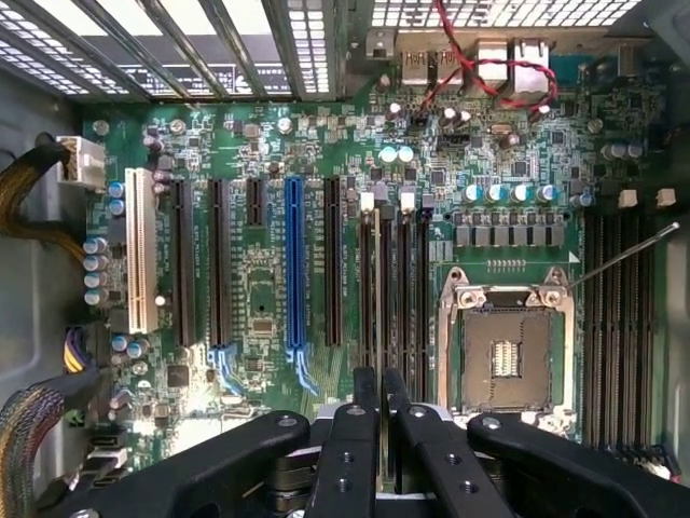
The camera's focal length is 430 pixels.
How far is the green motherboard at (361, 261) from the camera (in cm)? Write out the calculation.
True size ≈ 26.7 cm
Edge pixels: (108, 280), (583, 246)
Size in the image = √((583 − 108)² + (280 − 246)²) = 476 px
Depth = focal length × true size ÷ size in the image = 430 × 26.7 ÷ 476 = 24.1 cm
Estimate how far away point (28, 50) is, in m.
0.17
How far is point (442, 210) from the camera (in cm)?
23.6
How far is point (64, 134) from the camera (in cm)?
22.6
